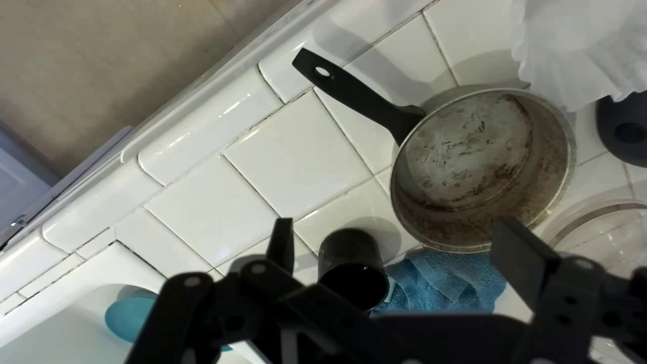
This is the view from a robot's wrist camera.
Q: Give me the depth of point (x=523, y=152).
1: 627 mm 2: 370 mm
A: 2
Q: If I drew a straight line from the cup @ (x=350, y=247) to the pan @ (x=470, y=152), how long would it be?
1: 104 mm 2: 153 mm
A: 2
Q: Please tell me the depth of the cup @ (x=350, y=247) as seen from the camera.
1: 641 mm 2: 384 mm
A: 2
Q: Depth reading at point (x=174, y=26)?
1: 4497 mm 2: 1176 mm 3: 2299 mm
A: 2
Q: quick check: point (x=90, y=286) or point (x=417, y=227) closer to cam?
1: point (x=90, y=286) 2: point (x=417, y=227)
A: 2
Q: please estimate depth for the pan @ (x=470, y=152)
1: 1013 mm 2: 609 mm 3: 1686 mm 4: 366 mm
A: 4
Q: Give the depth of point (x=250, y=171) relative to the camera.
1: 1448 mm 2: 2851 mm 3: 374 mm 4: 736 mm
A: 3
